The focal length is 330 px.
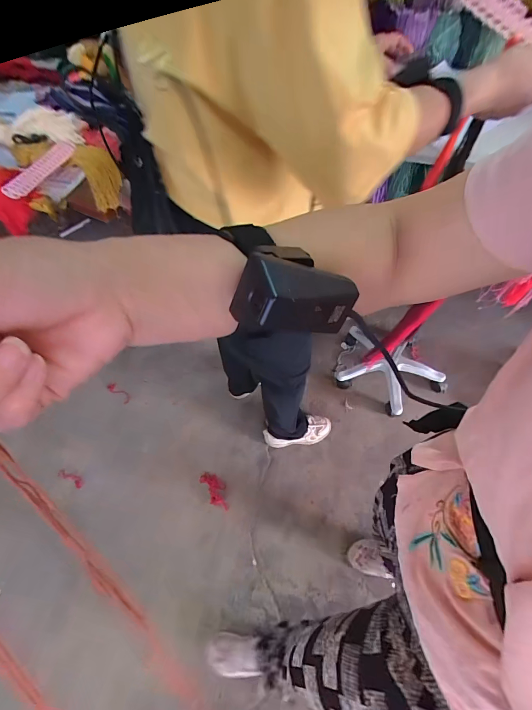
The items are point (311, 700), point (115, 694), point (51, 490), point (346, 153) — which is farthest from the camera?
point (51, 490)

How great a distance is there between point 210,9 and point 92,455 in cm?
120.6

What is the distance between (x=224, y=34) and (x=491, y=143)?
49.4cm

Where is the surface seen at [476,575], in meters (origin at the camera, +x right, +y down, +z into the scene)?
(0.170, 0.178, 0.268)

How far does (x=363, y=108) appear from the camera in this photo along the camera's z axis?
309 millimetres

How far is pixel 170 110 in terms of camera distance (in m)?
0.350

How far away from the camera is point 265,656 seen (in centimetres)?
78.4

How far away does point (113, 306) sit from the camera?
0.500ft

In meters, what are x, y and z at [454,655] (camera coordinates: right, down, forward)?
(0.149, 0.236, 0.262)

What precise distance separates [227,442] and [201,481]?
0.498 feet

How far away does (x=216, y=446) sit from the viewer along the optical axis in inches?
45.51

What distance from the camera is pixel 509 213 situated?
17.6 cm

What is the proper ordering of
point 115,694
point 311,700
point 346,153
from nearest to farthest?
point 346,153, point 311,700, point 115,694

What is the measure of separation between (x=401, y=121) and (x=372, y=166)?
0.051 metres

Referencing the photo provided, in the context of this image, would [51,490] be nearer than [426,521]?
No

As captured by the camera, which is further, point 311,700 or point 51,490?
point 51,490

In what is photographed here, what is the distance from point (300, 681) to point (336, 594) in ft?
1.620

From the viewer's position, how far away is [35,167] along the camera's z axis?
1069mm

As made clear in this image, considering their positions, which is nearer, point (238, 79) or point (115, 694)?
point (238, 79)

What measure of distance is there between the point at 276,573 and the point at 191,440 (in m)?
0.483

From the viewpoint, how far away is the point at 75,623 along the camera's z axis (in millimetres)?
838

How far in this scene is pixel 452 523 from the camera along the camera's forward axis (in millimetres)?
296

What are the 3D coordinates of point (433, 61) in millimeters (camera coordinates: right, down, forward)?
(358, -625, 709)
